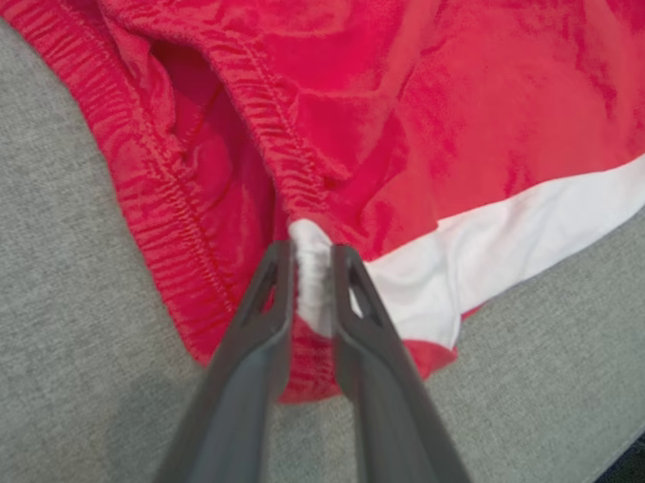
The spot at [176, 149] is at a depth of thirteen centimetres.
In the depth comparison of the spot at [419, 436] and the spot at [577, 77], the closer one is the spot at [419, 436].
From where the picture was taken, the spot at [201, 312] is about thirteen centimetres away.
